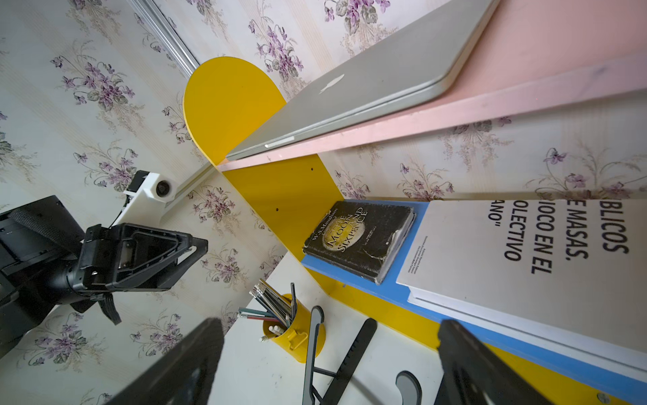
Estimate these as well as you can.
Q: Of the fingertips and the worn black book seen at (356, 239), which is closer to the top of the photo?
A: The worn black book seen at (356, 239).
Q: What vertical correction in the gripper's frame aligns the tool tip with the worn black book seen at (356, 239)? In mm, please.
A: 178 mm down.
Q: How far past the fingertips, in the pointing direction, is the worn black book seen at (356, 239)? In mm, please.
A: 313 mm.
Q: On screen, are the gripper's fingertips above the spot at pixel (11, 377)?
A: Yep.
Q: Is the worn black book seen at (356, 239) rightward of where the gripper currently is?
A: Yep.
